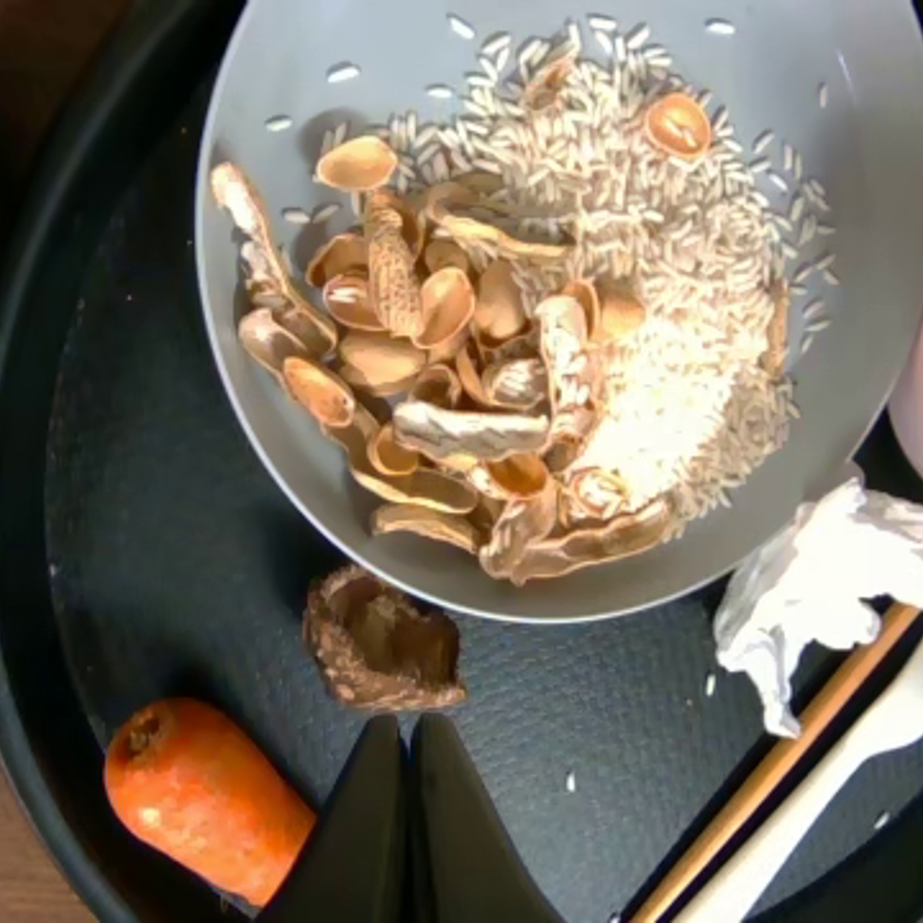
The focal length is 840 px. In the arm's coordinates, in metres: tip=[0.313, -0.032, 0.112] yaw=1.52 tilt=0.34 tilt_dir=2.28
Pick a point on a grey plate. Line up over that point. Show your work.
Grey plate: pixel (301, 116)
Spot straight below the gripper: (304, 514)
Gap right in the image: about 0.003 m
Gap up in the image: about 0.087 m
Image right, in the arm's axes = (cos(yaw), sin(yaw)) = (cos(1.52), sin(1.52)) = (0.051, 0.999)
Image up, in the arm's axes = (-sin(yaw), cos(yaw)) = (-0.999, 0.051)
Move = gap right * image right + gap up * image up = 0.003 * (0.051, 0.999) + 0.087 * (-0.999, 0.051) = (-0.087, 0.007) m
Target = tip + move = (0.313, -0.032) + (-0.087, 0.007) = (0.226, -0.025) m
Length of the move = sqrt((-0.087)^2 + 0.007^2) = 0.087 m
Lined up before the move (within 0.02 m)? 0.087 >= 0.02, so no
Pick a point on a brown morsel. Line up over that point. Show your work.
Brown morsel: pixel (383, 639)
Spot straight below the gripper: (304, 514)
Gap right in the image: about 0.020 m
Gap up in the image: about -0.035 m
Image right, in the arm's axes = (cos(yaw), sin(yaw)) = (cos(1.52), sin(1.52)) = (0.051, 0.999)
Image up, in the arm's axes = (-sin(yaw), cos(yaw)) = (-0.999, 0.051)
Move = gap right * image right + gap up * image up = 0.020 * (0.051, 0.999) + (-0.035) * (-0.999, 0.051) = (0.036, 0.018) m
Target = tip + move = (0.313, -0.032) + (0.036, 0.018) = (0.349, -0.014) m
Length of the move = sqrt(0.036^2 + 0.018^2) = 0.040 m
Lined up before the move (within 0.02 m)? 0.040 >= 0.02, so no
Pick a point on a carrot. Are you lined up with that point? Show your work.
Carrot: pixel (206, 796)
Spot straight below the gripper: (304, 514)
Gap right in the image: about -0.025 m
Gap up in the image: about -0.062 m
Image right, in the arm's axes = (cos(yaw), sin(yaw)) = (cos(1.52), sin(1.52)) = (0.051, 0.999)
Image up, in the arm's axes = (-sin(yaw), cos(yaw)) = (-0.999, 0.051)
Move = gap right * image right + gap up * image up = -0.025 * (0.051, 0.999) + (-0.062) * (-0.999, 0.051) = (0.061, -0.028) m
Target = tip + move = (0.313, -0.032) + (0.061, -0.028) = (0.374, -0.060) m
Length of the move = sqrt(0.061^2 + (-0.028)^2) = 0.067 m
Lined up (within 0.02 m)? 0.067 >= 0.02, so no
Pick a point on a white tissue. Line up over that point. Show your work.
White tissue: pixel (814, 578)
Spot straight below the gripper: (304, 514)
Gap right in the image: about 0.129 m
Gap up in the image: about -0.021 m
Image right, in the arm's axes = (cos(yaw), sin(yaw)) = (cos(1.52), sin(1.52)) = (0.051, 0.999)
Image up, in the arm's axes = (-sin(yaw), cos(yaw)) = (-0.999, 0.051)
Move = gap right * image right + gap up * image up = 0.129 * (0.051, 0.999) + (-0.021) * (-0.999, 0.051) = (0.028, 0.128) m
Target = tip + move = (0.313, -0.032) + (0.028, 0.128) = (0.341, 0.096) m
Length of the move = sqrt(0.028^2 + 0.128^2) = 0.131 m
Lined up before the move (within 0.02 m)? 0.131 >= 0.02, so no
